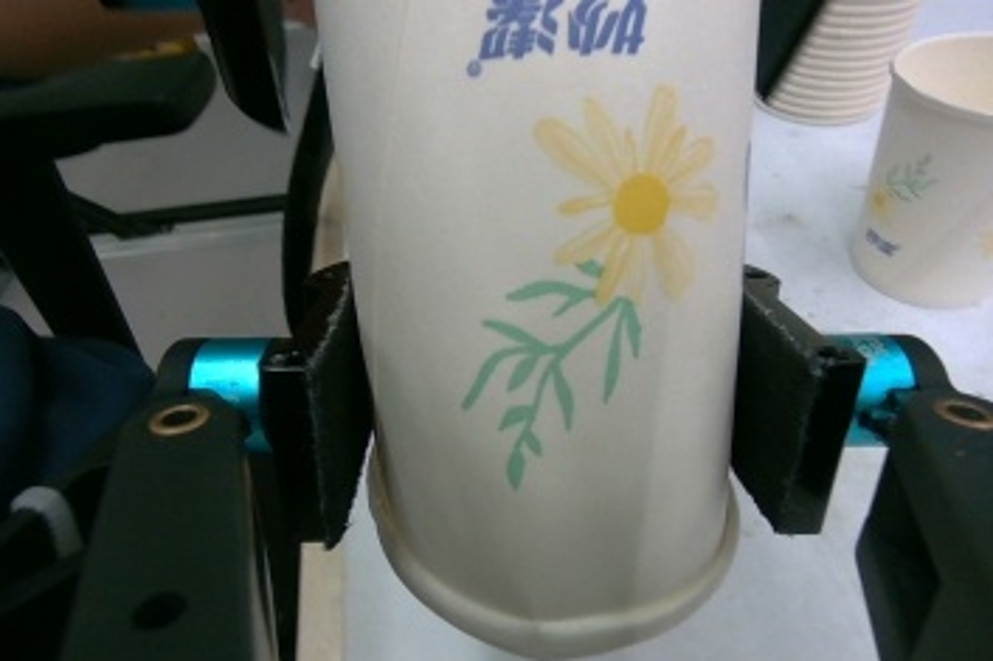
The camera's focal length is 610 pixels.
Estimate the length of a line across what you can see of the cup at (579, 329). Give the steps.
Physical span: about 5.1 cm
Edges: (361, 329), (735, 329)
Span in the image = 735 - 361 = 374 px
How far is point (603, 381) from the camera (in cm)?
7.5
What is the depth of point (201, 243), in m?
1.431
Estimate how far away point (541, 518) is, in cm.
8.0
